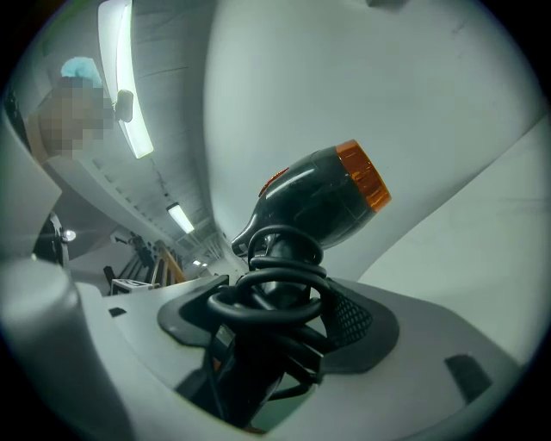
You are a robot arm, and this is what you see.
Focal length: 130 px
the point at [248, 195] depth value = 112.0 centimeters
the point at [293, 131] or the point at [229, 217] farther away = the point at [229, 217]
the point at [293, 131] ↔ the point at [377, 155] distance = 35.3 centimeters
